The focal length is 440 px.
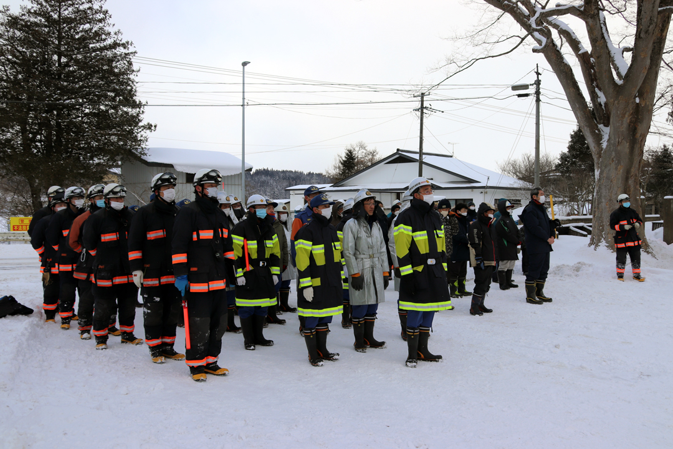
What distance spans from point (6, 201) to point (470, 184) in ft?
117

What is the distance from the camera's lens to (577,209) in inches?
1478

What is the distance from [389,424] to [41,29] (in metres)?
28.4

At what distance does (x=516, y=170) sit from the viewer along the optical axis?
5312cm

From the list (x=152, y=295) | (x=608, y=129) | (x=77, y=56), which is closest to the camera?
(x=152, y=295)

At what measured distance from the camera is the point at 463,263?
378 inches

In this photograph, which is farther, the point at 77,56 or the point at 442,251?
the point at 77,56

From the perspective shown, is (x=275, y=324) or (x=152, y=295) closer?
(x=152, y=295)

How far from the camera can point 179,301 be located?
5.53 meters

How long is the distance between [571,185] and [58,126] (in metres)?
38.4

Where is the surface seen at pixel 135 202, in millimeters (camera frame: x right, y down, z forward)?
(-13754, -1514, 30344)

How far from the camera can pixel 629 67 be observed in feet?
42.6

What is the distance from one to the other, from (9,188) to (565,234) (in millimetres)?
34126

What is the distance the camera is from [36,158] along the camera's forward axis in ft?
75.8

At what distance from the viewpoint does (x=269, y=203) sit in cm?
729

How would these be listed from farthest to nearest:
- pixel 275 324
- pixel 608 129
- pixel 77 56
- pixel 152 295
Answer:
1. pixel 77 56
2. pixel 608 129
3. pixel 275 324
4. pixel 152 295

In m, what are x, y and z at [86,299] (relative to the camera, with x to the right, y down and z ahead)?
(-3.51, 1.05, 6.24)

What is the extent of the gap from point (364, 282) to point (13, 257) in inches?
724

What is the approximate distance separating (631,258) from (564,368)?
7.02 meters

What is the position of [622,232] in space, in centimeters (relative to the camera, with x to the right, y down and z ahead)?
(677, 18, 1050)

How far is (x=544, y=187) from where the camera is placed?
40.7 metres

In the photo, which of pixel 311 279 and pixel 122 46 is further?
pixel 122 46

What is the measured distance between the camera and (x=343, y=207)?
7.36 m
